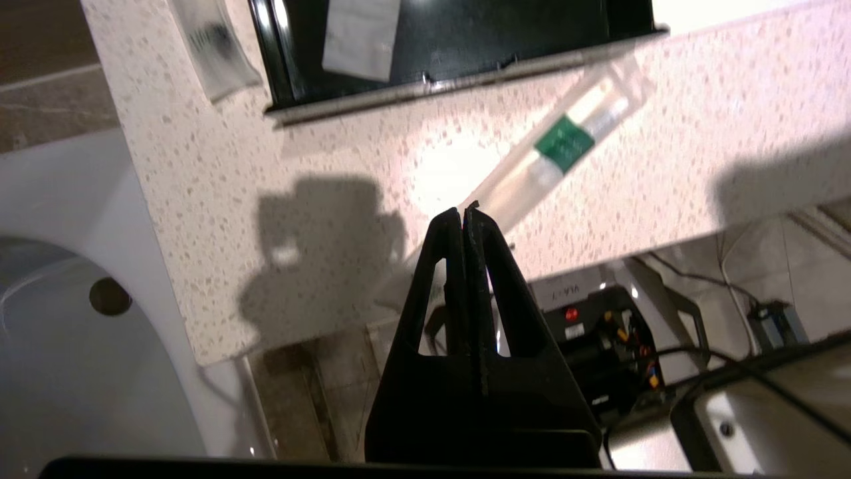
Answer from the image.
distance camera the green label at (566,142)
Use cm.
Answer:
Around 26.1 centimetres
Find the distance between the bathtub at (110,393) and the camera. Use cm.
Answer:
Around 91.5 centimetres
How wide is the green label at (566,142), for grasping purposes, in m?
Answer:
Around 0.025 metres
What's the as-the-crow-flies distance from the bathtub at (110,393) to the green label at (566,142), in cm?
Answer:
Around 107.4 centimetres
